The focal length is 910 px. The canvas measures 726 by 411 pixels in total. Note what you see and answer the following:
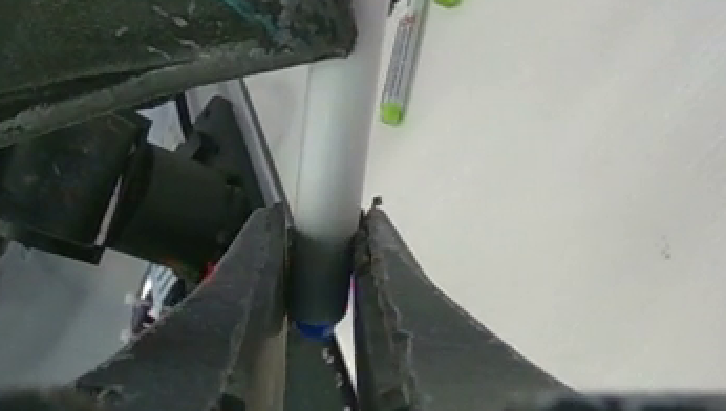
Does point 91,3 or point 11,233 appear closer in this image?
point 91,3

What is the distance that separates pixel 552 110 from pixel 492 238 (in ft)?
0.182

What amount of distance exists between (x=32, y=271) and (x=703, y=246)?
620 mm

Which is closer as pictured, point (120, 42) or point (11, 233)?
point (120, 42)

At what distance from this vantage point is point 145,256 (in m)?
0.495

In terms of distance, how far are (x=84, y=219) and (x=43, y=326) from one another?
306mm

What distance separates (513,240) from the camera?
0.352 meters

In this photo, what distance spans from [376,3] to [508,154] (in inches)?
10.53

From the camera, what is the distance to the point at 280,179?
0.508 m

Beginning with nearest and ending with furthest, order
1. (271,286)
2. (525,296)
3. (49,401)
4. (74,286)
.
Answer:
(49,401), (271,286), (525,296), (74,286)

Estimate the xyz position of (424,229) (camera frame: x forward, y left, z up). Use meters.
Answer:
(0.395, -0.026, -0.010)

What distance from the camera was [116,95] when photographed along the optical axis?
12.1cm

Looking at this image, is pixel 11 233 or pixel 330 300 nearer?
pixel 330 300

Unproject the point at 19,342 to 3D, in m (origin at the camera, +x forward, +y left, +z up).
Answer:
(0.737, 0.279, -0.111)

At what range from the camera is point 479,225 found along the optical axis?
37.0cm

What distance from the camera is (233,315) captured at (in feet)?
0.321

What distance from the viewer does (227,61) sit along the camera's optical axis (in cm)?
11.3

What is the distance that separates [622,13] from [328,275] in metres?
0.248

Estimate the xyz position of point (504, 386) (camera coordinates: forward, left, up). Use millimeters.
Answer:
(79, -12, -15)

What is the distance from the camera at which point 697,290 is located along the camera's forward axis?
284 mm

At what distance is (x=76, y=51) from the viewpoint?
122 mm

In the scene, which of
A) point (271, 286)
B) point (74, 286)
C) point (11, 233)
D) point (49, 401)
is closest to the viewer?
point (49, 401)

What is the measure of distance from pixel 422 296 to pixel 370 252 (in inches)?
0.72
